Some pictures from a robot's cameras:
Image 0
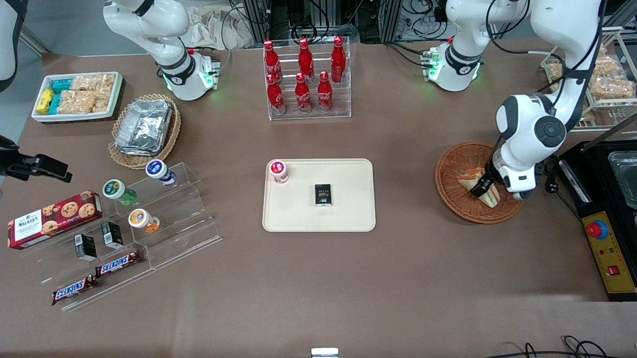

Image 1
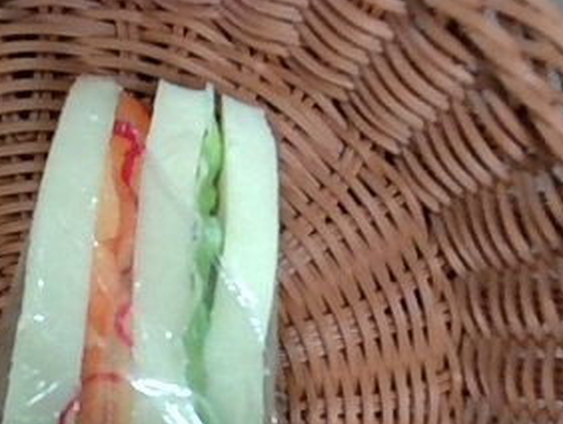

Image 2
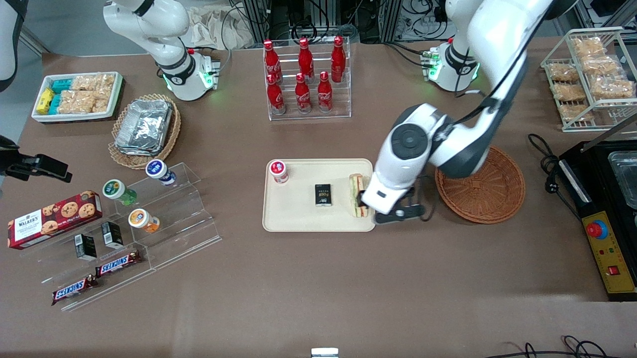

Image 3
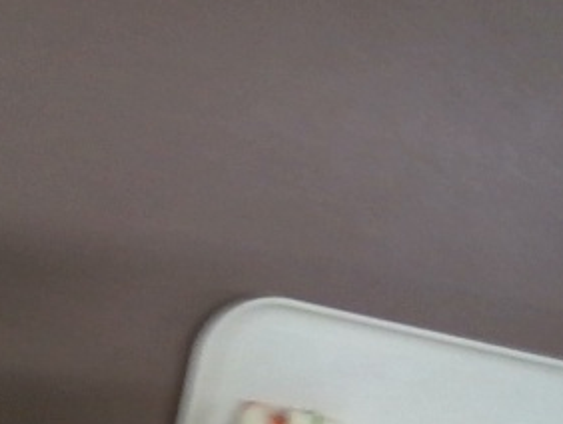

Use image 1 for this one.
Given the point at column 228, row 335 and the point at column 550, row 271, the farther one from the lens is the point at column 550, row 271.
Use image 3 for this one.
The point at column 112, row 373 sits 13.7 inches from the camera.
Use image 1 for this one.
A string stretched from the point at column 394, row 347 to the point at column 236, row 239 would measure 2.8 inches.
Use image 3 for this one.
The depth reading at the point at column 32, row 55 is 13.4 inches.
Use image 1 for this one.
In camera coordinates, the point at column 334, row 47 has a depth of 7.3 inches.
